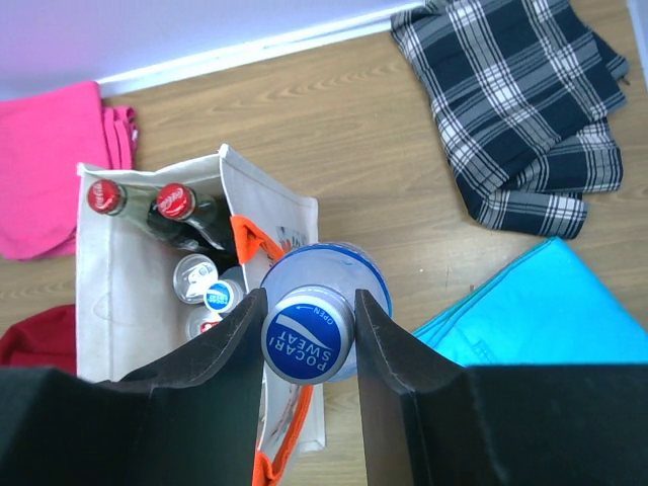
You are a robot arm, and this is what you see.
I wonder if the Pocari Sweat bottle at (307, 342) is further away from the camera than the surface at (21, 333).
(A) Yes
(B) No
(B)
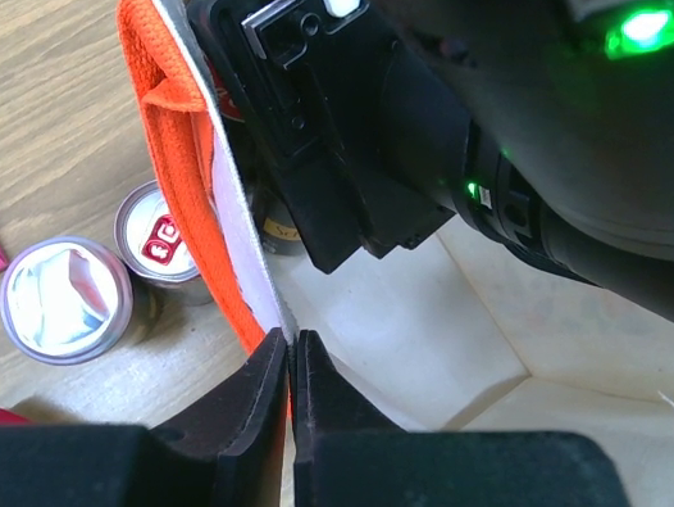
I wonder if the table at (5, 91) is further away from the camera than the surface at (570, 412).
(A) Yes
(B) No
(A)
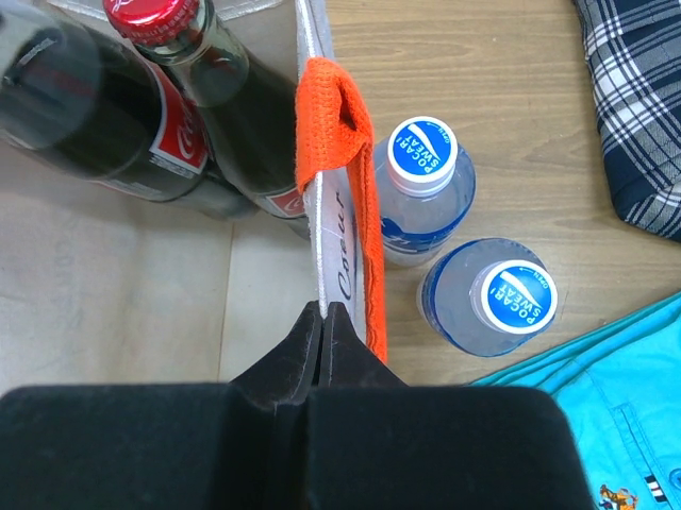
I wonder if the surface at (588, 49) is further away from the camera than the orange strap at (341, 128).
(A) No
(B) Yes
(B)
